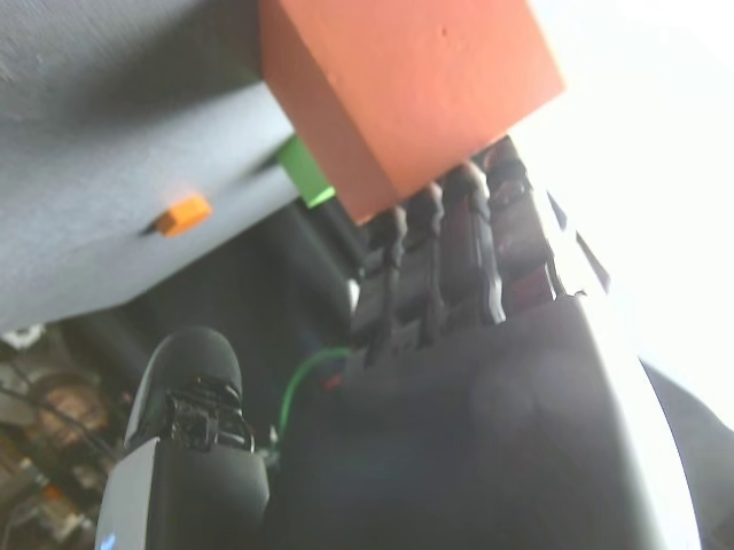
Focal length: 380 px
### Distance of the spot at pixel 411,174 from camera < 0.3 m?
yes

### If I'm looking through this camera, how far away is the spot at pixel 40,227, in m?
Close to 0.226 m.

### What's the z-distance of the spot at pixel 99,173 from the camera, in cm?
The depth is 21.3 cm.

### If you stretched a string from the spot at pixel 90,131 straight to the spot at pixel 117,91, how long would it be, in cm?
Estimated: 2.8 cm.

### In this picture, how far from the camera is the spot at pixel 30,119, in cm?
That's 14.1 cm.

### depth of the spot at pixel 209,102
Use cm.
The spot at pixel 209,102 sits about 21.5 cm away.

